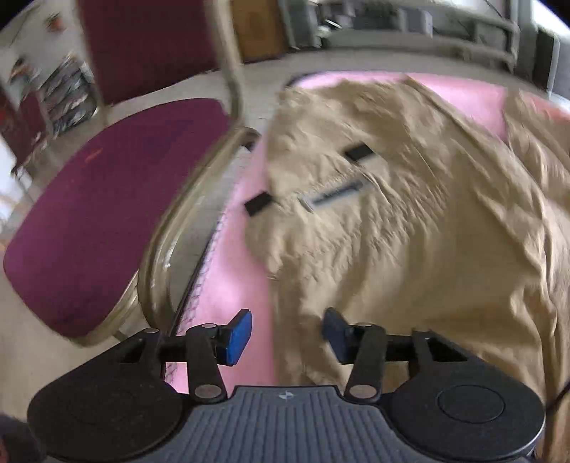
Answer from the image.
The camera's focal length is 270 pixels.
Next, the distance between the surface at [309, 287] and the surface at [376, 204].
=> Approximately 0.091 m.
what is distance of the surface at [239, 288] to the camera
=> It's about 0.189 m away.
Quick one: the surface at [376, 204] or the surface at [412, 245], which is farther out from the camera?
=> The surface at [376, 204] lies farther out.
Depth comparison between the surface at [360, 50] and the surface at [328, 209]: which is farther?
=> The surface at [360, 50], it's more distant.
What is the depth value of the surface at [309, 287]?
=> It's 0.177 m away.
How far does the surface at [102, 94] lie from the point of view of this shot?
=> About 0.423 m from the camera.
